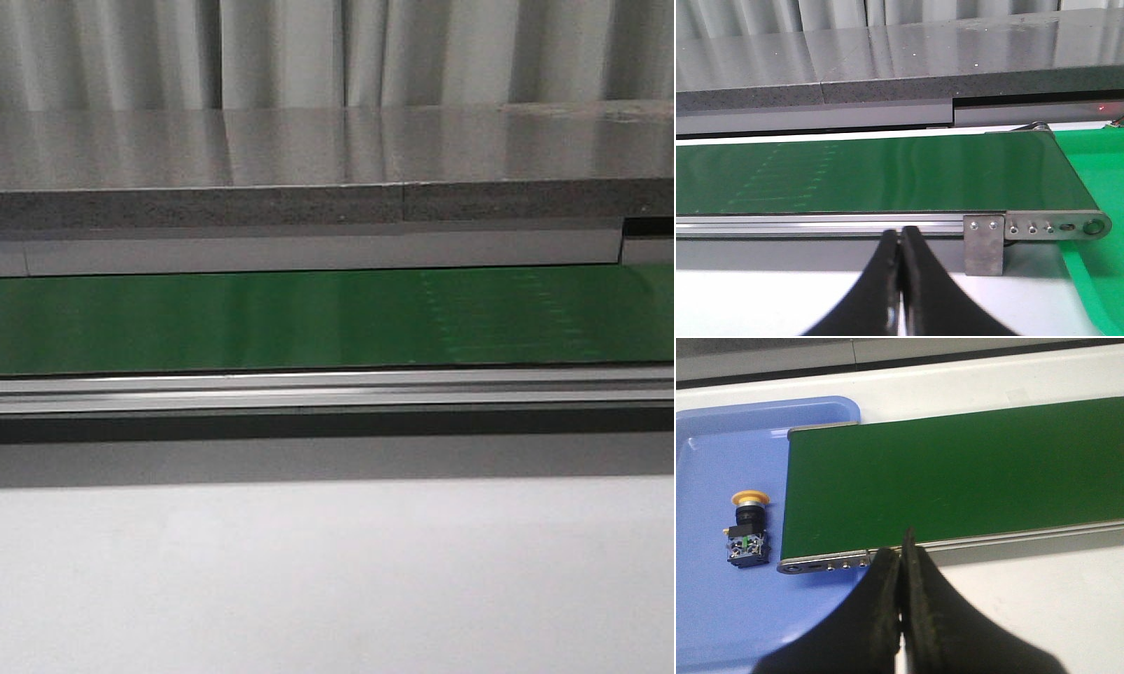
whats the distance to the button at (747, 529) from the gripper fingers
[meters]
The button at (747, 529) sits 0.287 m from the gripper's fingertips.

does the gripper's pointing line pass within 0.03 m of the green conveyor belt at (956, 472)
no

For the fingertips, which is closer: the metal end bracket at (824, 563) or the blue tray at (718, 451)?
Of the metal end bracket at (824, 563) and the blue tray at (718, 451), the one closer to the gripper's fingertips is the metal end bracket.

